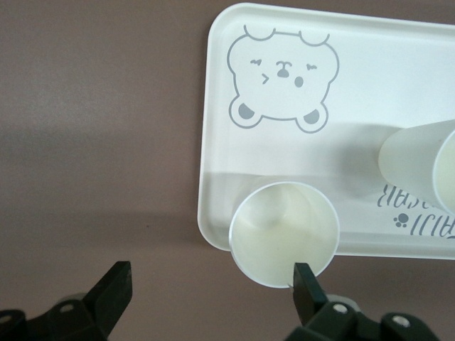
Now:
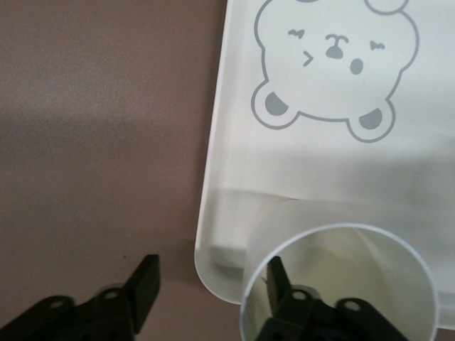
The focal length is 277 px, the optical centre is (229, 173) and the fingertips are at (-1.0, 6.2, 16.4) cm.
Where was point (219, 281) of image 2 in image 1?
[216, 236]
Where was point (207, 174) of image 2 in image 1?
[202, 163]
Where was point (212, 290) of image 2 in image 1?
[212, 243]
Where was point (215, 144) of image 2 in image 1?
[206, 141]
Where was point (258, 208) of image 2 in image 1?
[239, 184]
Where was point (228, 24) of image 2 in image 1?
[209, 59]
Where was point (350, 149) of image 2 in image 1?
[299, 138]
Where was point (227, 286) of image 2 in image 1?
[223, 240]
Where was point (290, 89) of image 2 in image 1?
[255, 100]
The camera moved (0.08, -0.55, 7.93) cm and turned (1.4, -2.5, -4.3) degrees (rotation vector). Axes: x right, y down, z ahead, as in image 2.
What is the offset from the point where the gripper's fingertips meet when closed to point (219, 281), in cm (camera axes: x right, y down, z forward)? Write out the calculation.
In image 1: (216, 236)
Lens distortion: small
With the camera's turn undone = (216, 236) rotated by (-1.4, 2.5, 4.3) degrees = (223, 242)
Disparity in y = 242 - 281 = -39 px
Pixels from centre = 242 - 173 = 69 px
Depth = (focal length * move down - pixels from centre * move ahead) / disparity = (277 * (-0.55) - 69 * 7.93) / (-39) = (-152.35 - 547.17) / (-39) = -699.52 / (-39) = 17.9 cm
Right of the camera = (x - centre x) * depth / focal length = (219 - 229) * 17.9 / 277 = -0.6 cm
Down from the camera = (y - centre y) * depth / focal length = (281 - 173) * 17.9 / 277 = 7.0 cm
Offset = (right, down, depth) - fingertips = (-0.6, 7.0, 17.9) - (-1.0, 6.2, 16.4) = (0.4, 0.8, 1.5) cm
Would closing now pinch that exact spot? maybe
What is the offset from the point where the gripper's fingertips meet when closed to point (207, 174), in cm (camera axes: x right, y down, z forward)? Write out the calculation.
In image 1: (202, 163)
Lens distortion: small
With the camera's turn undone = (202, 163) rotated by (-1.4, 2.5, 4.3) degrees = (215, 168)
Disparity in x = 215 - 207 = 8 px, too small to triangulate
Estimated depth ~ 17.2 cm
Right of the camera = (x - centre x) * depth / focal length = (207 - 229) * 17.2 / 277 = -1.4 cm
Down from the camera = (y - centre y) * depth / focal length = (174 - 173) * 17.2 / 277 = 0.1 cm
Offset = (right, down, depth) - fingertips = (-1.4, 0.1, 17.2) - (-1.0, 6.2, 16.4) = (-0.4, -6.1, 0.8) cm
Would closing now pinch that exact spot? no
